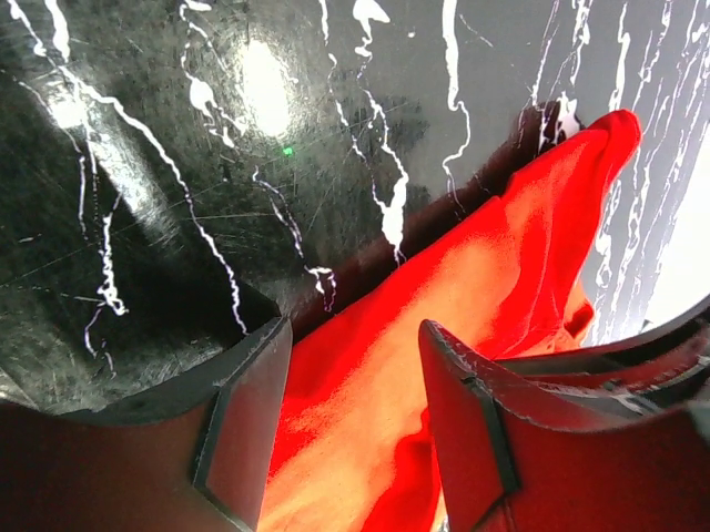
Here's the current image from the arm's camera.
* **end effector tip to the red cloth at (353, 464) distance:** 0.065 metres
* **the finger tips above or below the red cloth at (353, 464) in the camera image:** above
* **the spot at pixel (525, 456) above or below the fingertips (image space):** below
